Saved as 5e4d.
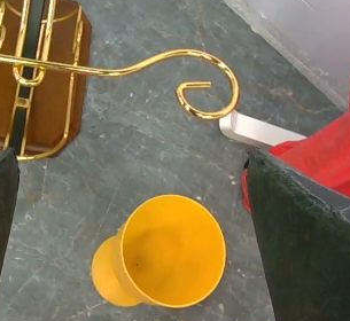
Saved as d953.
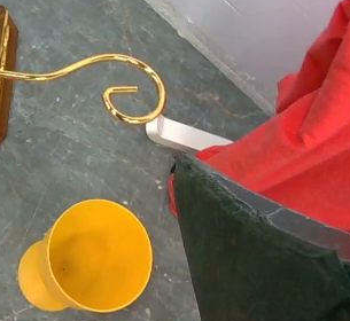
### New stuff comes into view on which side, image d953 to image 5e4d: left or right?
Left

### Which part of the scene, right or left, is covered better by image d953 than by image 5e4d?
Right

